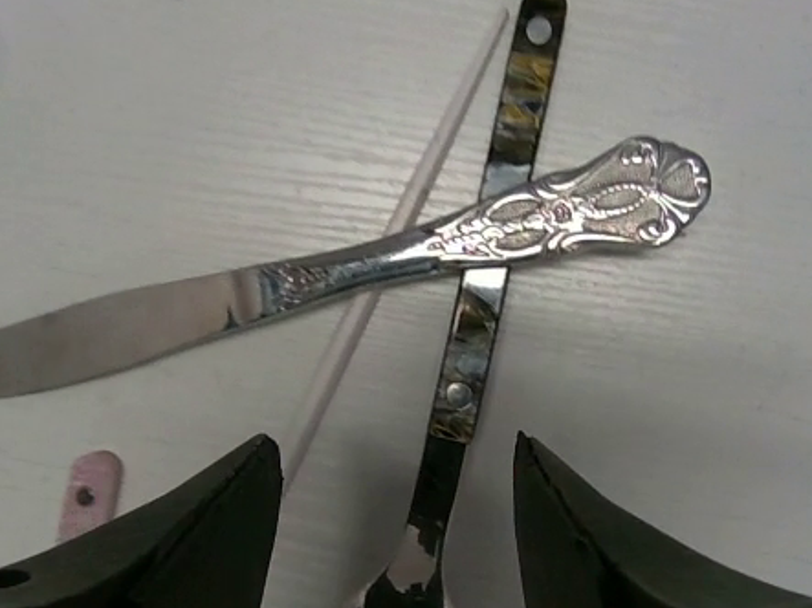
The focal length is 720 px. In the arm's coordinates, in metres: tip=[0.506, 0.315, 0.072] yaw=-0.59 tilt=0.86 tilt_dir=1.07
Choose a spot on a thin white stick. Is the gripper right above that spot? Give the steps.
Thin white stick: pixel (349, 328)
Where the gripper would land: (419, 430)
Gap right in the picture: about -0.018 m
Gap up in the picture: about 0.027 m
Picture right, in the arm's axes = (cos(yaw), sin(yaw)) = (cos(-0.59), sin(-0.59)) = (0.831, -0.556)
Picture up, in the arm's axes = (-sin(yaw), cos(yaw)) = (0.556, 0.831)
Move = gap right * picture right + gap up * picture up = -0.018 * (0.831, -0.556) + 0.027 * (0.556, 0.831) = (0.000, 0.032) m
Target = tip + move = (0.506, 0.315) + (0.000, 0.032) = (0.506, 0.347) m
Length of the move = sqrt(0.000^2 + 0.032^2) = 0.032 m
Lined up (within 0.02 m)? 0.032 >= 0.02, so no
